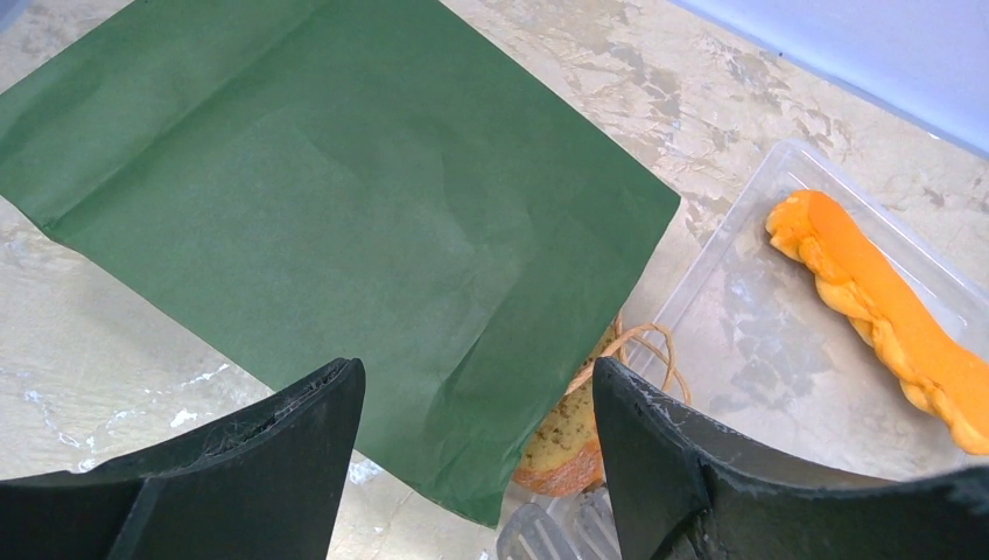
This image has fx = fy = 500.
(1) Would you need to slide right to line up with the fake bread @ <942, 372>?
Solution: yes
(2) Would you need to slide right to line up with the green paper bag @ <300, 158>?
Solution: no
